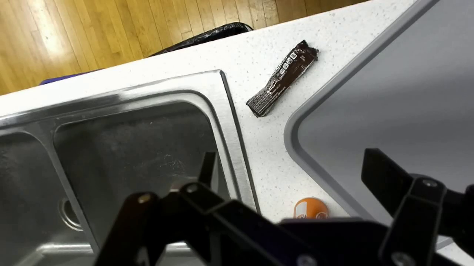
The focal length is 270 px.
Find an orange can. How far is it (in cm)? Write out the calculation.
Location: (310, 207)
Edges: (294, 207), (327, 208)
Span in the image = sqrt((327 - 294)^2 + (208 - 207)^2) = 33 px
Real span ≈ 5.2 cm
Distance = focal length * real span / span in the image = 270 * 5.2 / 33 = 42.5 cm
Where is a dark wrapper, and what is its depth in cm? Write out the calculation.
Location: (301, 56)
Edges: (252, 110), (311, 47)
Span in the image = sqrt((311 - 252)^2 + (110 - 47)^2) = 86 px
Real span ≈ 12.0 cm
Distance = focal length * real span / span in the image = 270 * 12.0 / 86 = 37.7 cm
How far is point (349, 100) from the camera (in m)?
0.385
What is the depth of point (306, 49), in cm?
36.3
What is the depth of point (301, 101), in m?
0.404
